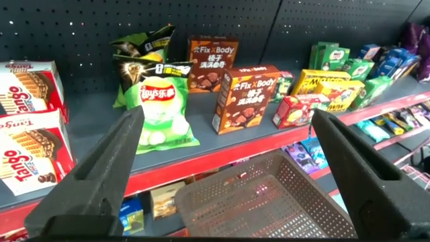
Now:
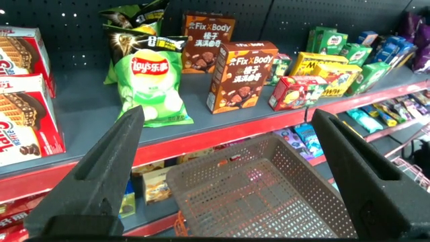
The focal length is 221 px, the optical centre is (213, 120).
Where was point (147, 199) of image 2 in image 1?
[155, 215]
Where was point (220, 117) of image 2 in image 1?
[225, 137]
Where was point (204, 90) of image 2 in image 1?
[209, 111]
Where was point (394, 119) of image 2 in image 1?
[400, 127]
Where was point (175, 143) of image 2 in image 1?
[182, 165]
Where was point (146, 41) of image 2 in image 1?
[154, 69]
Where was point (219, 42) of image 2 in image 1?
[223, 63]
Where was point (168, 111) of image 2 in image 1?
[176, 135]
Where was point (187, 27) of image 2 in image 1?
[192, 51]
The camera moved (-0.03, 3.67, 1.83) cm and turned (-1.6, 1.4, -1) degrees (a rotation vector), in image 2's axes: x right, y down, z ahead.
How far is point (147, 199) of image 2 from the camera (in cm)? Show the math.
Match in image 1: (155, 215)
Lens distortion: small
Without the rotation = (155, 215) rotated by (1.6, -1.4, 1) degrees = (148, 207)
Parallax in y = 207 - 199 = 8 px, too small to triangulate
Estimated depth ≈ 77.7 cm
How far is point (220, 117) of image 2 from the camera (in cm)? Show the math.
Match in image 1: (225, 137)
Lens distortion: small
Without the rotation = (225, 137) rotated by (1.6, -1.4, 1) degrees = (219, 131)
Parallax in y = 131 - 117 = 14 px
Pixels from centre = 131 - 120 = 11 px
Depth = (focal length × move down - pixels from centre × move ahead) / parallax = (221 × 3.67 - 11 × 1.83) / 14 = (811.07 - 20.13) / 14 = 790.94 / 14 = 56.5 cm
